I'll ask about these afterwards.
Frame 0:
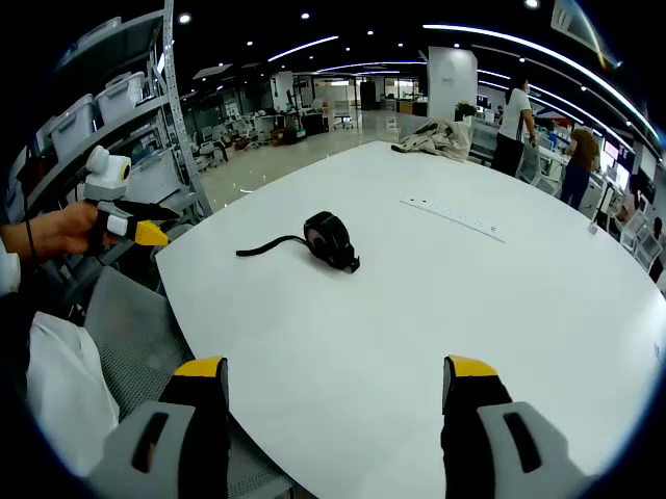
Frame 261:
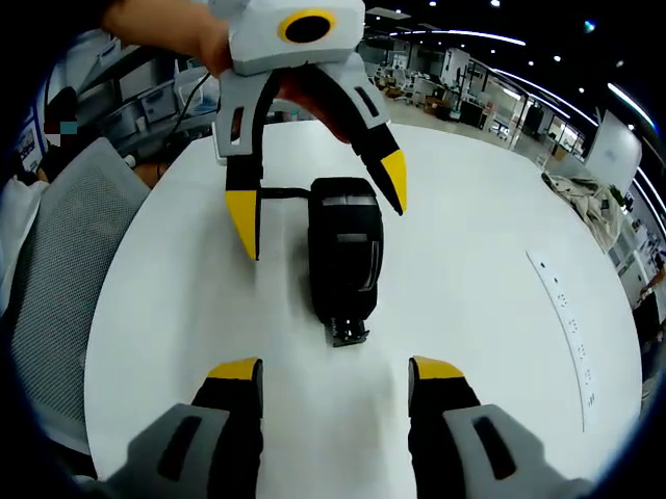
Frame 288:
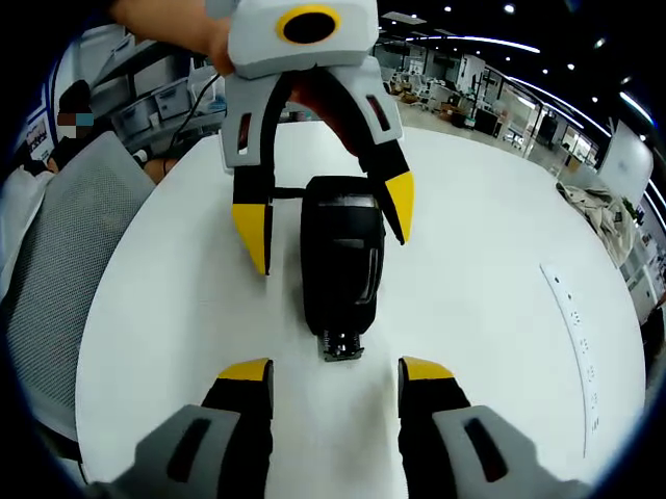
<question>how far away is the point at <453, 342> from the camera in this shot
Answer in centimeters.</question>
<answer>14.5</answer>
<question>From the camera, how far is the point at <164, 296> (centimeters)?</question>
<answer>15.6</answer>
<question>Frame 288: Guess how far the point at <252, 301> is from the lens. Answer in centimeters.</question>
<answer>16.2</answer>
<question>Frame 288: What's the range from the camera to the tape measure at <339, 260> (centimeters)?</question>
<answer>10.6</answer>
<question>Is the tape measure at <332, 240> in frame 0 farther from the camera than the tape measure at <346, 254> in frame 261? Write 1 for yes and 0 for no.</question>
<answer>1</answer>
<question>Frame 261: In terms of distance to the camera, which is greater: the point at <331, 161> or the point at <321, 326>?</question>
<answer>point at <331, 161></answer>
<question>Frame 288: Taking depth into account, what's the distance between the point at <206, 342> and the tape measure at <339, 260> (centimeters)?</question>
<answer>12.2</answer>
